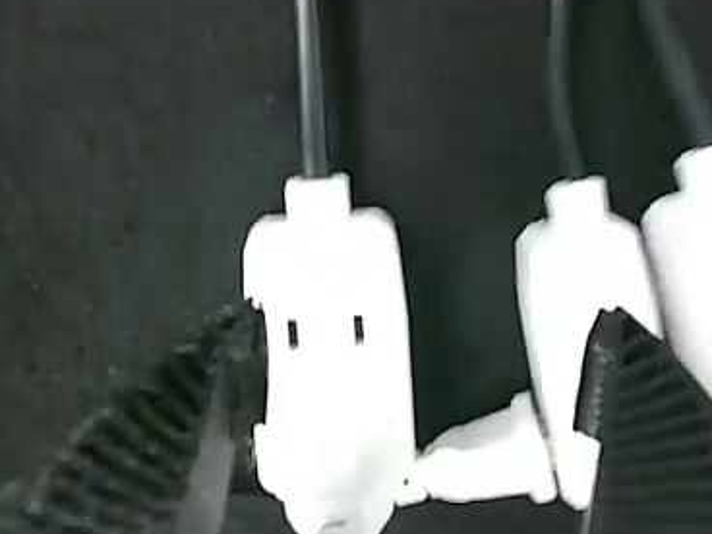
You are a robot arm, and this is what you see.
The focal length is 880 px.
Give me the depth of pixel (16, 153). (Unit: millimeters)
Estimated at 165 mm.
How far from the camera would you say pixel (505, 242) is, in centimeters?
Somewhere near 17.5 cm.
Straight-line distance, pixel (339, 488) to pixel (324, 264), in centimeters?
Close to 3.8 cm.
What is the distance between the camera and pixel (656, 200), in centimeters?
Approximately 17.8 cm.
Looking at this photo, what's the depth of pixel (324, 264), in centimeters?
Looks like 15.3 cm.
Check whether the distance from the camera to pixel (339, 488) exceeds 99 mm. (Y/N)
Y
